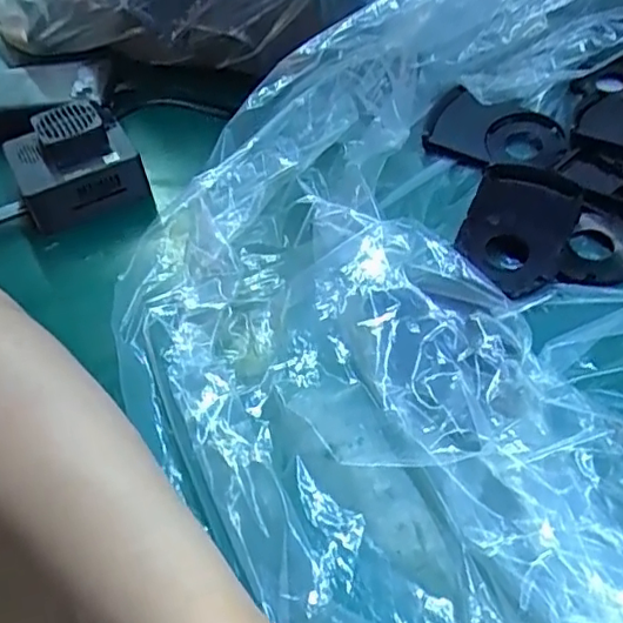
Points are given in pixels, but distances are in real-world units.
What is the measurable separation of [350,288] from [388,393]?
6.2 centimetres

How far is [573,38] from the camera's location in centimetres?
44.9

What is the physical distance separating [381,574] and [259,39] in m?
0.402

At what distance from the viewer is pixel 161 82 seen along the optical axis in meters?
0.558

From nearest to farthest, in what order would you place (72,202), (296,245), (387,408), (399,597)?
1. (399,597)
2. (387,408)
3. (296,245)
4. (72,202)

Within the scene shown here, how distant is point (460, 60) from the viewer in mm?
457

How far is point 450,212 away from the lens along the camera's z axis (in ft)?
1.340

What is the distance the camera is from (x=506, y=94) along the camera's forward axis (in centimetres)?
45.7

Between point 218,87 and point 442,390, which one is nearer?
point 442,390

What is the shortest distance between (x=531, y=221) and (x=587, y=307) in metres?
0.061

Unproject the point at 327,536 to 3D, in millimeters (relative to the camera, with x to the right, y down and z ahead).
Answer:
(6, 90, 266)

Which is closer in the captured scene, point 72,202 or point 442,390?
point 442,390

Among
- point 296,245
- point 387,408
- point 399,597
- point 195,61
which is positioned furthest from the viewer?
point 195,61

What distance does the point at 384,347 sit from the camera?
317mm

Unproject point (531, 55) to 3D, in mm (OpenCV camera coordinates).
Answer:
(152, -176, 458)

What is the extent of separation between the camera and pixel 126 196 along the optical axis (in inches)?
17.59

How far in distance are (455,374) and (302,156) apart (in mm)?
188

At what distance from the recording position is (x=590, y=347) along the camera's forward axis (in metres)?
0.332

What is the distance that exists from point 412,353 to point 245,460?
9.3 centimetres

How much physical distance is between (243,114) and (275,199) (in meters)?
0.055

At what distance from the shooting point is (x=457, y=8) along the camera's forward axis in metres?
0.461

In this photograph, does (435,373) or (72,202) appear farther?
(72,202)

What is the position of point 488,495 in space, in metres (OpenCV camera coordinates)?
(0.070, 0.073, 0.263)
